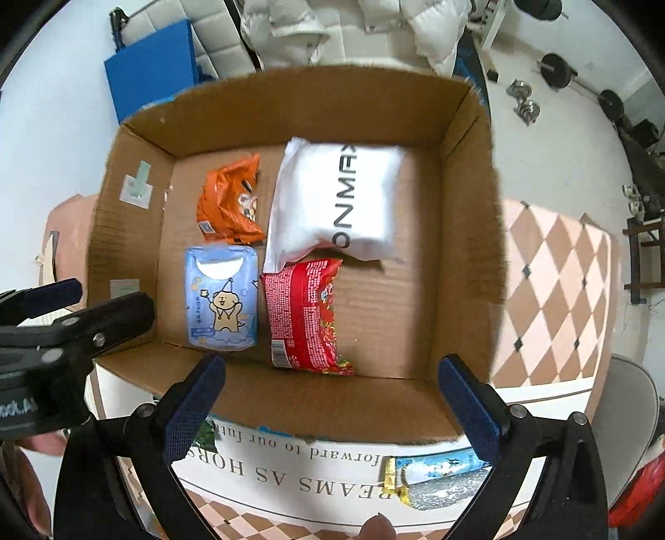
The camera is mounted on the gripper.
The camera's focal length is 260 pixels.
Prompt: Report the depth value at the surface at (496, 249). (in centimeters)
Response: 12.8 centimeters.

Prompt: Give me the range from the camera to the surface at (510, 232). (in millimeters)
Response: 224 millimeters.

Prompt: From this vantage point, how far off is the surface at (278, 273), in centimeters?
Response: 21.9 centimeters.

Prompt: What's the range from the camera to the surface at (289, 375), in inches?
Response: 8.6 inches.

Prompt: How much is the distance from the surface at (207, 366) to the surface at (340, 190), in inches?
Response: 5.6 inches.

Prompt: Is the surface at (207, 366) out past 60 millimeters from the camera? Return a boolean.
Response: True

